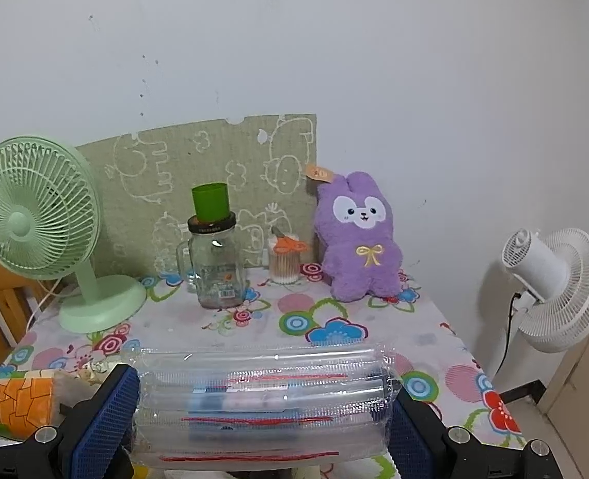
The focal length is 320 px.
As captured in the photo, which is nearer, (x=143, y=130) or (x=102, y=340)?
(x=102, y=340)

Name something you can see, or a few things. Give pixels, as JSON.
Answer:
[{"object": "white fan", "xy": [560, 281]}]

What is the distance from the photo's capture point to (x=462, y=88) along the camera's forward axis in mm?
533

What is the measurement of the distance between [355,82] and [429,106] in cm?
15.4

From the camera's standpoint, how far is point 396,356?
36.5cm

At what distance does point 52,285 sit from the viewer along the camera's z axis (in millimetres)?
513

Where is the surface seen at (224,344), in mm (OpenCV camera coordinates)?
(-91, 137, 395)

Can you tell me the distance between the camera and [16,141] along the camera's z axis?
0.265m

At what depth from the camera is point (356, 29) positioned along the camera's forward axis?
47.5cm

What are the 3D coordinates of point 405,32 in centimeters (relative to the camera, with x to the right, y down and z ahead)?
(21.9, -39.3, 48.3)

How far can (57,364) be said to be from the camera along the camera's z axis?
33.2cm

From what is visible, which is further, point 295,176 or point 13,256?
point 295,176

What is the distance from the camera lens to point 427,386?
31.4 centimetres

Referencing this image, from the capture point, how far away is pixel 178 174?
53.0 cm

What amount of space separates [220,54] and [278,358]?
1.701 feet

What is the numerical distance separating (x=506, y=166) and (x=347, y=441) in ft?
2.431

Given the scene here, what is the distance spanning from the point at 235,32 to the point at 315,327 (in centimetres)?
49.1
